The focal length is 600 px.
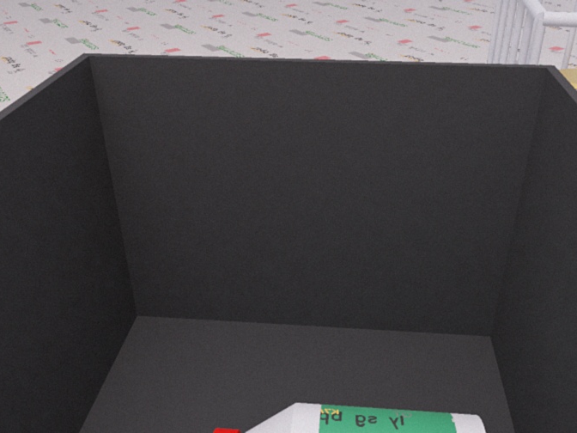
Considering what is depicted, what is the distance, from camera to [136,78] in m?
0.396

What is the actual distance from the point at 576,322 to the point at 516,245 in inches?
4.70

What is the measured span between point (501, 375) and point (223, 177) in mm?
247

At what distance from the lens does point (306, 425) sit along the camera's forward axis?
320 millimetres

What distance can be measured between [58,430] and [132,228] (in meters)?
0.151

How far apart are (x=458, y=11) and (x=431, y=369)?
1243mm

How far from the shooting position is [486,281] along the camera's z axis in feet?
1.467

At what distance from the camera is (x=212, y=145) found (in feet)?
1.360

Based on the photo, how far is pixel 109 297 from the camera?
443 millimetres

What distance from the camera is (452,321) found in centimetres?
47.0

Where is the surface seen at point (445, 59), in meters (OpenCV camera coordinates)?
(0.296, -0.296, 1.128)

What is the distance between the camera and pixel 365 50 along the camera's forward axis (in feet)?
3.895

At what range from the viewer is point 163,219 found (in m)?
0.451

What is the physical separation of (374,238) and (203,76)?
166 mm

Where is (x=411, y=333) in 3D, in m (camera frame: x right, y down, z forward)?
(0.099, 0.094, 0.478)

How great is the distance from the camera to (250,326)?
0.489 meters

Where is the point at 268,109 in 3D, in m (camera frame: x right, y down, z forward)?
(-0.013, -0.070, 0.396)
